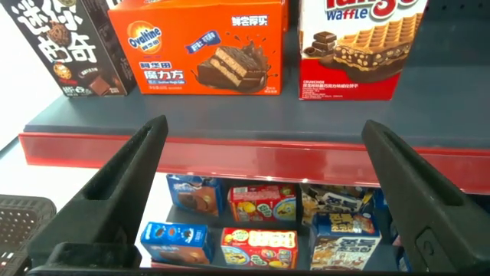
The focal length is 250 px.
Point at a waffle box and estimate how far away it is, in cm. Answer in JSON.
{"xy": [357, 33], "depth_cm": 22.0}
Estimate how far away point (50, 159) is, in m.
0.295
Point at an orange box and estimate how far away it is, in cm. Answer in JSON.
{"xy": [201, 44], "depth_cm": 25.6}
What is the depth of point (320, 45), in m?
0.234
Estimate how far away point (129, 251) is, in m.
0.073
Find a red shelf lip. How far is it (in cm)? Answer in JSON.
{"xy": [292, 161], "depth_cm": 24.3}
